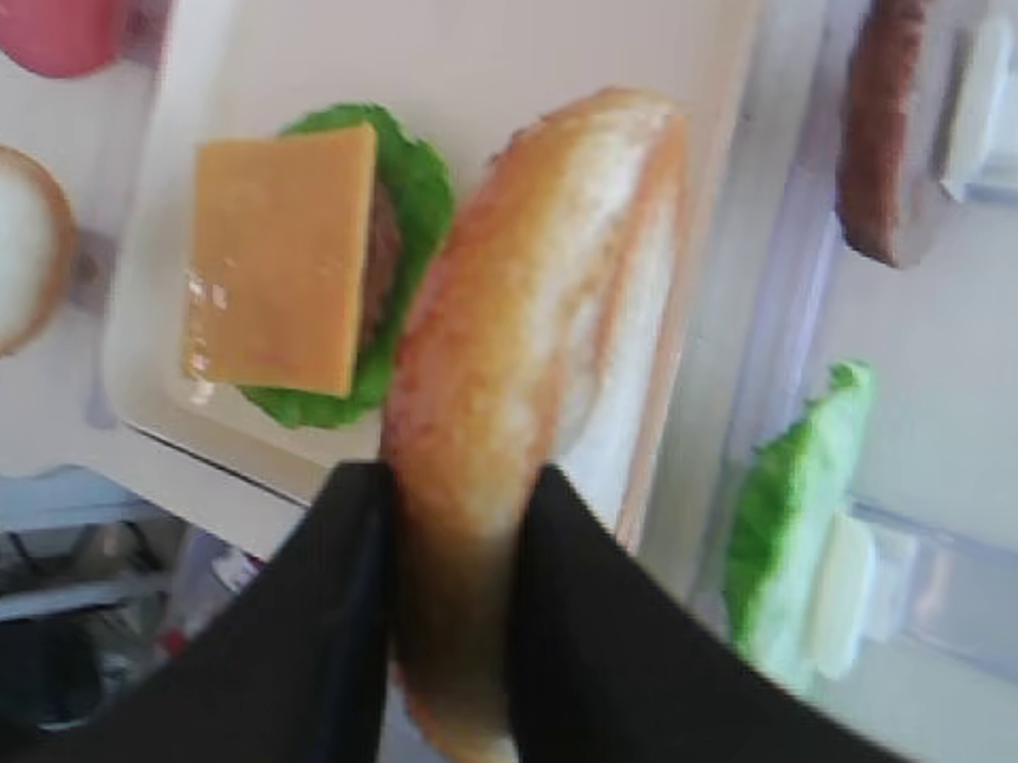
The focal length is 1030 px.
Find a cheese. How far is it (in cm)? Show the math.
Pixel: (281, 205)
Opposite edges: (264, 386), (288, 136)
Apparent span = √((288 - 264)² + (386 - 136)²) = 251 px
Actual span ≈ 8.9 cm
Depth = focal length × actual span / apparent span = 1030 × 8.9 / 251 = 36.5 cm
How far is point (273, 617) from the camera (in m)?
0.084
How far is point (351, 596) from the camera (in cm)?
8.9
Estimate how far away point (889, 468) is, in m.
0.307
